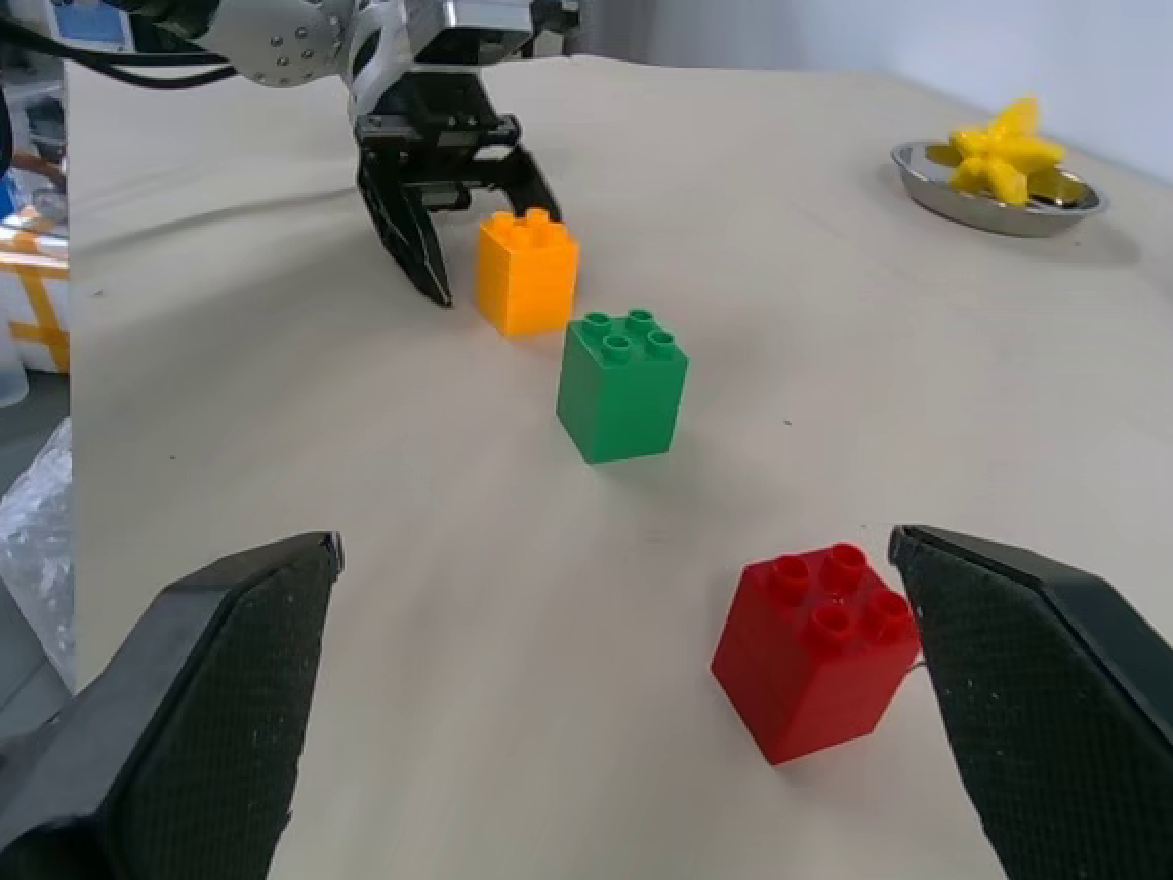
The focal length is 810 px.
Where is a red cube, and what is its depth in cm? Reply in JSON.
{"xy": [821, 641], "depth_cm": 17.0}
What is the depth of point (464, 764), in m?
0.184
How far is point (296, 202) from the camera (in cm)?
41.9
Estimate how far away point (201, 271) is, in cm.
35.3
